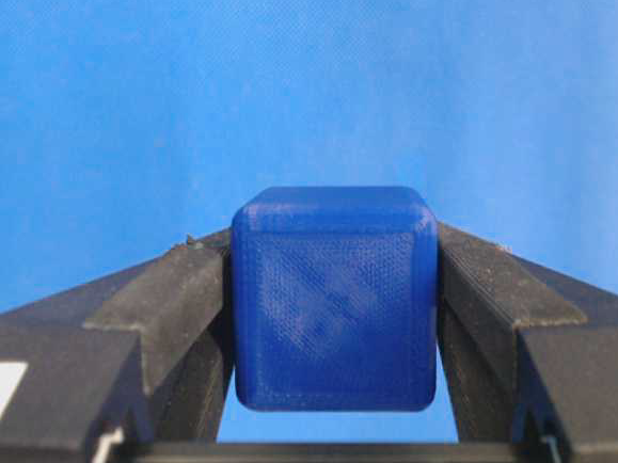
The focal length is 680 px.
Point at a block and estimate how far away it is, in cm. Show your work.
Position in the image: (334, 299)
Edges: (233, 299), (434, 299)
Size in the image = 434 - 233 = 201 px
Physical size: about 3.7 cm
Distance from the camera = focal length * physical size / size in the image = 680 * 3.7 / 201 = 12.5 cm
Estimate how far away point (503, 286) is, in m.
0.110
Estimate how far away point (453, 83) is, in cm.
25.8
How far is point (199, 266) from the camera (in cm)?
12.2
